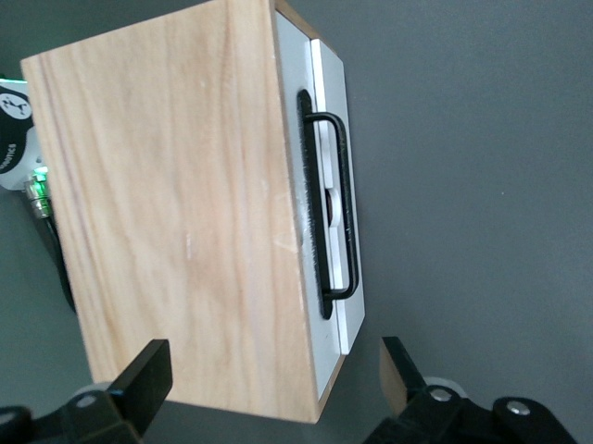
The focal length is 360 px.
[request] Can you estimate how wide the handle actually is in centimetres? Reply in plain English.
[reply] I'd put it at 3.6 centimeters.
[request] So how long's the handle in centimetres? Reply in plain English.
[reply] Around 16.5 centimeters long.
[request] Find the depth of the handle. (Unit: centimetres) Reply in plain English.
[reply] Depth: 32.8 centimeters.
